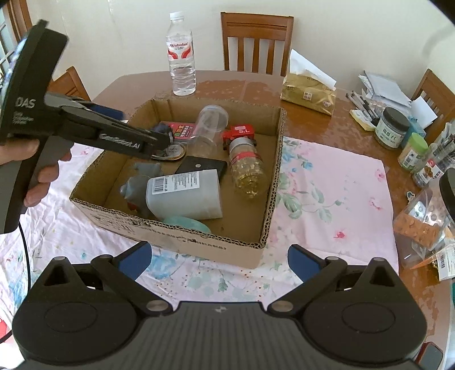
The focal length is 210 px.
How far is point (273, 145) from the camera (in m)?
0.354
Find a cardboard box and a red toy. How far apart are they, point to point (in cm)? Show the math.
Cardboard box: pixel (226, 248), depth: about 20.2 cm
Red toy: pixel (242, 130), depth: about 33.5 cm
Difference across the image: about 16.0 cm
Depth difference = 33.5 - 20.2 = 13.3 cm
Total distance = sqrt(difference across the image^2 + depth difference^2) = sqrt(16.0^2 + 13.3^2) = 20.8 cm
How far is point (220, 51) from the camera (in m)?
1.058
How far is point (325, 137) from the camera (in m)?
0.384
